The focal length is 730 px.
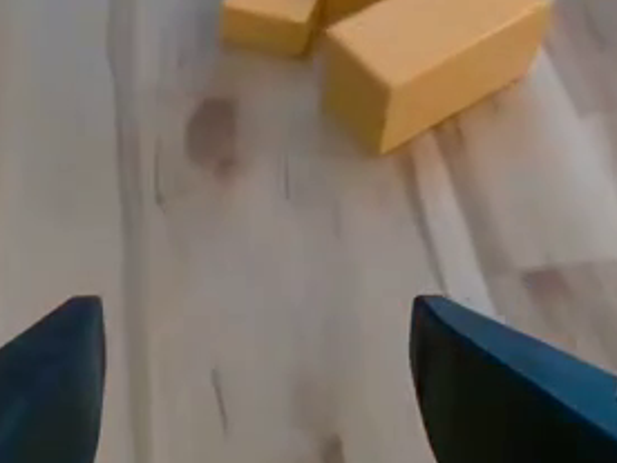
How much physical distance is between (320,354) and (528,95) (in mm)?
109

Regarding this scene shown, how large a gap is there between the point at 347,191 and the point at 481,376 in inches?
5.07

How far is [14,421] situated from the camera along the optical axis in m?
0.066

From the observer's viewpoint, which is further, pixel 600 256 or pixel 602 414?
pixel 600 256

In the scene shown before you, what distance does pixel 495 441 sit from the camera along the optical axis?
0.087m

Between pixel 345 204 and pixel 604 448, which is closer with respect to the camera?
pixel 604 448

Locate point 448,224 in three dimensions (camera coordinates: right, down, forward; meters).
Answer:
(0.037, -0.002, 0.209)

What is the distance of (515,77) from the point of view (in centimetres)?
23.5

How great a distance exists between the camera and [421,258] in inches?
7.97

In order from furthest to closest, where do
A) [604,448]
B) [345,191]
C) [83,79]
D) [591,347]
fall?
[83,79], [345,191], [591,347], [604,448]

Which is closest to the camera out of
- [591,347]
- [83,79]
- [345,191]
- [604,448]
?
[604,448]

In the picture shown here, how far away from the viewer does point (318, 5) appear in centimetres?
23.7

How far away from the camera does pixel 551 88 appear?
238 millimetres

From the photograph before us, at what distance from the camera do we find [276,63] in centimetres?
24.0

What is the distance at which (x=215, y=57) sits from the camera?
0.242m

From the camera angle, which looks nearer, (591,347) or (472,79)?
(591,347)

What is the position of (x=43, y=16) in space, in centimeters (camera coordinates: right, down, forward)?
(-9.6, -7.8, 25.0)

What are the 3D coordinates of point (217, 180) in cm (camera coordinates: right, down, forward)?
(-2.7, -1.5, 21.4)

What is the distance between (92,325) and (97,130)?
0.463 feet

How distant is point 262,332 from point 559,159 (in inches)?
3.99

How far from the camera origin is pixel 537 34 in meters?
0.224
